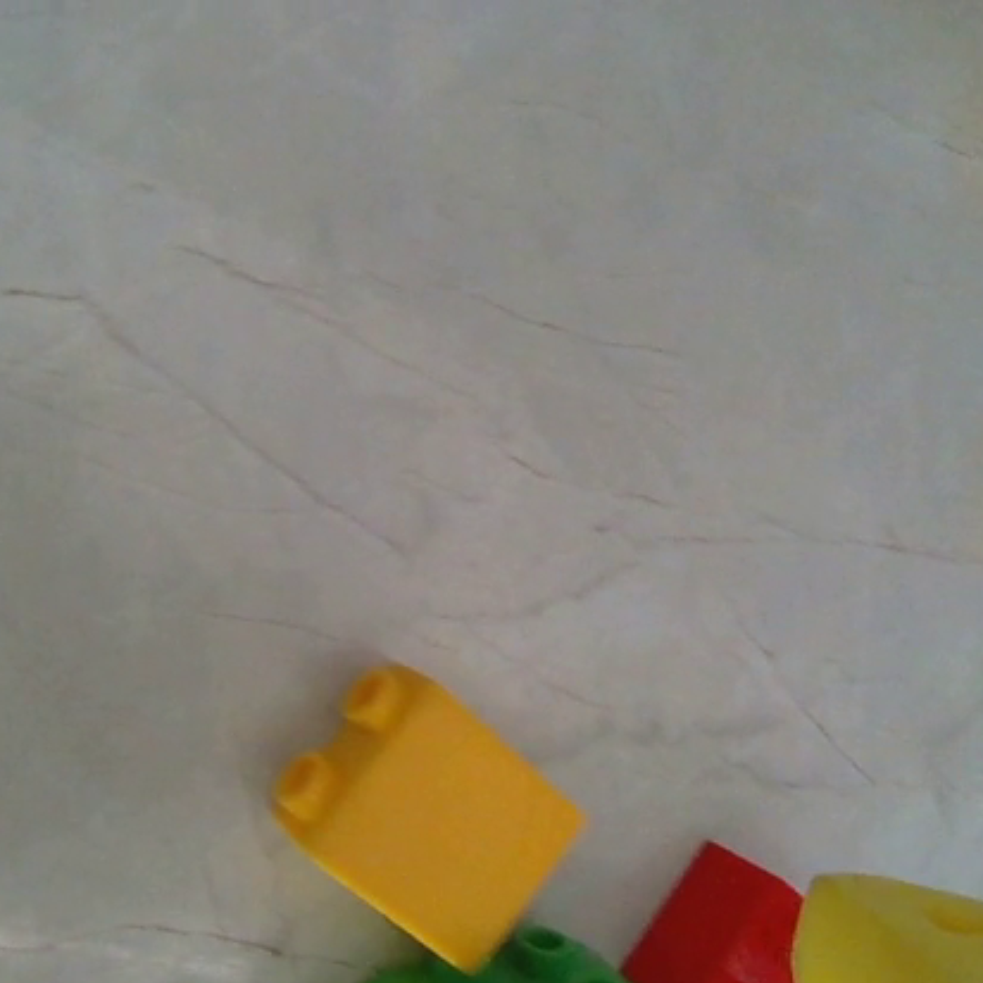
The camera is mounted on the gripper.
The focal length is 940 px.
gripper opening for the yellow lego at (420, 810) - 1.6 in.
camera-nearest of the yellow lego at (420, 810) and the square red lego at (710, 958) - The yellow lego.
